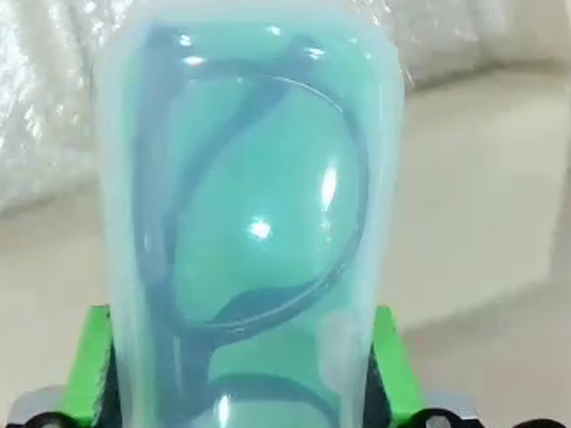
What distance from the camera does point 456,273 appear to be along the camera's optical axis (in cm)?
32.1

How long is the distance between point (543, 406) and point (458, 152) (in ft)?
0.806

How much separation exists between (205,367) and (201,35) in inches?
2.62

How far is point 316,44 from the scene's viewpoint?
0.118 metres

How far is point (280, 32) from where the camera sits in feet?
0.383

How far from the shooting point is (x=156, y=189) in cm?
12.0

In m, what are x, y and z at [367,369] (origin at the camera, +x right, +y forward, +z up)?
(0.018, 0.134, -0.034)

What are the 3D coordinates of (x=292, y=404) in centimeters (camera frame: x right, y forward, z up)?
(0.1, 13.2, -4.1)

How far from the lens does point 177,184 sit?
120mm

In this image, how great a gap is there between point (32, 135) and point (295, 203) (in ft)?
0.821

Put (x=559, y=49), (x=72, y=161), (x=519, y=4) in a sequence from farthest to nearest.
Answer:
(x=72, y=161) → (x=519, y=4) → (x=559, y=49)

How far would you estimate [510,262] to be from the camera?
1.071 feet

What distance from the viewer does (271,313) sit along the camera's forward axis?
0.416 feet

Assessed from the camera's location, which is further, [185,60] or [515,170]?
[515,170]

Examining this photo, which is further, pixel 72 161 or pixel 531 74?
pixel 72 161

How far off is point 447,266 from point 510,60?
0.112 metres

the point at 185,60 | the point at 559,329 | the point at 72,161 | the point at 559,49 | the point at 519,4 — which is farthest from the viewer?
the point at 559,329

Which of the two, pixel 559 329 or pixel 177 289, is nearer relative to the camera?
pixel 177 289

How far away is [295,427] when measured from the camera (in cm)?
13.4

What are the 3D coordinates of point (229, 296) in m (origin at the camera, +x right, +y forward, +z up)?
(-0.011, 0.125, -0.016)

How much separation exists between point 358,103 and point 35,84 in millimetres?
254

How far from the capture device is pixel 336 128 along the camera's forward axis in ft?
0.396

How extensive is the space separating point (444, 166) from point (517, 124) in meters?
0.037
